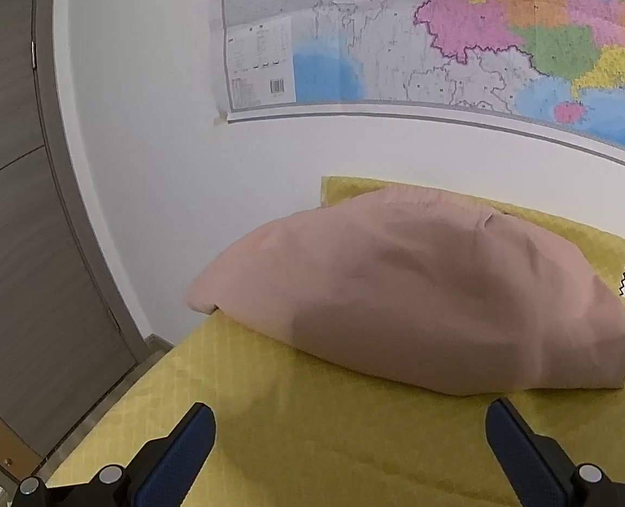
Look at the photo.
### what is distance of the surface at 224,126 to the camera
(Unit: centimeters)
54.3cm, roughly.

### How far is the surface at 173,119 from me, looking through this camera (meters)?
Looks like 0.602m.

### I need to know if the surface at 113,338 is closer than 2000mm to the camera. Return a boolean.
true

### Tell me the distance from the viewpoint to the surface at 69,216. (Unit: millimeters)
I'd estimate 886mm.

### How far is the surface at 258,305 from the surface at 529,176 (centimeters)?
It's about 32.6cm.

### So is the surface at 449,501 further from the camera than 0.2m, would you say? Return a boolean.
false

